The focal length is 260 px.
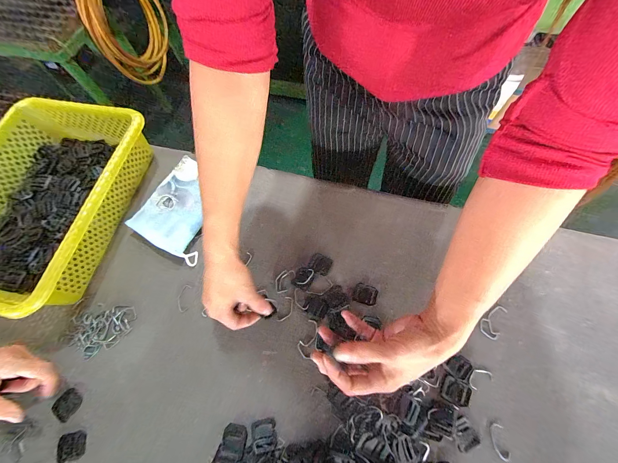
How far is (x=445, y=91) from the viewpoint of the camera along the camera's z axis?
35.1 centimetres

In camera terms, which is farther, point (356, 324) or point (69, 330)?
point (69, 330)

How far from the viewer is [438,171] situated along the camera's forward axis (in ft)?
1.475

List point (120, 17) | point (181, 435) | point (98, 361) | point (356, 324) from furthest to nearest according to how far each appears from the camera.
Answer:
point (120, 17) > point (98, 361) > point (181, 435) > point (356, 324)

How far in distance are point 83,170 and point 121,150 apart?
141mm

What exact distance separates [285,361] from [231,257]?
0.179m

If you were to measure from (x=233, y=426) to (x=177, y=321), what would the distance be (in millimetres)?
168

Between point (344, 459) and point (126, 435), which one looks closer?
point (344, 459)

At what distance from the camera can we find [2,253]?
43.0 centimetres

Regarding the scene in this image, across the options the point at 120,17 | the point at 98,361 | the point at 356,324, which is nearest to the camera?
the point at 356,324

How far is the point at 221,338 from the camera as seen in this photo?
39.3 cm

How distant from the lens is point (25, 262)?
0.429m

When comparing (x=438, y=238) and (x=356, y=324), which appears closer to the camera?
(x=356, y=324)

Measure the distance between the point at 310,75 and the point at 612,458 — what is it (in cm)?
65.8

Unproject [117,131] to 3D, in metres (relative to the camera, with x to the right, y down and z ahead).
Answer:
(-0.363, -0.190, 0.501)

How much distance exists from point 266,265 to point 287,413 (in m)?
0.206

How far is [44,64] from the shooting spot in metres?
1.478

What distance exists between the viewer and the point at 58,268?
1.178 ft

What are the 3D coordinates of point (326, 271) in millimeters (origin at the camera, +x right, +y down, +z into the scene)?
(28, 64, 422)

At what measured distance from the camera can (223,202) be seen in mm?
298

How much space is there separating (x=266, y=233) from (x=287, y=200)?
7.2 centimetres

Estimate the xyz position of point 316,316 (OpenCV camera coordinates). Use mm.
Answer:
(12, 128, 397)

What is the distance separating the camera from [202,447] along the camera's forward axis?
0.344 m
